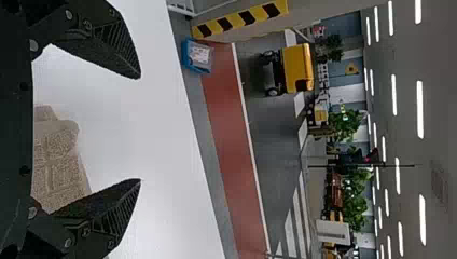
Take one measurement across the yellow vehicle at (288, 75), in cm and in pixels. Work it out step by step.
True size ~ 69.1 cm
Opposite edges: (284, 49), (291, 93)
Size in the image = sqrt((291 - 284)**2 + (93 - 49)**2) = 45 px
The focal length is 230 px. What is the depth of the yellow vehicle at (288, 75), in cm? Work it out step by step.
Depth = focal length * true size / size in the image = 230 * 69.1 / 45 = 353.2 cm
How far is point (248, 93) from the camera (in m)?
3.177
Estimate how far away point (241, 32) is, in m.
2.197
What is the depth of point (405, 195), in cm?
664.9
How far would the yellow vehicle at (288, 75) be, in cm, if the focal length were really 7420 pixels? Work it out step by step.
Depth = focal length * true size / size in the image = 7420 * 69.1 / 45 = 11393.8 cm
